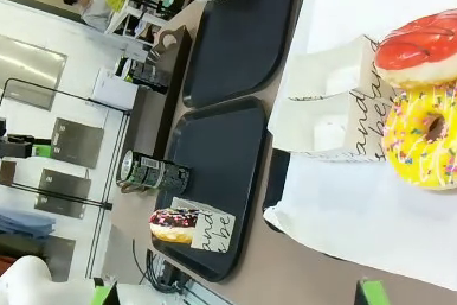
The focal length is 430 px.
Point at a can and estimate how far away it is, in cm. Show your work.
Location: (141, 170)
Opposite edges: (120, 165), (189, 179)
Span in the image = √((189 - 120)² + (179 - 165)²) = 70 px
Physical span ≈ 12.1 cm
Depth = focal length × physical span / span in the image = 430 × 12.1 / 70 = 74.3 cm
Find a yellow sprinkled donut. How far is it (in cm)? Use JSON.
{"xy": [432, 145], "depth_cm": 28.5}
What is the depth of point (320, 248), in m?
0.383
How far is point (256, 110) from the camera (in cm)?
60.0
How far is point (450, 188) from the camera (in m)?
0.296
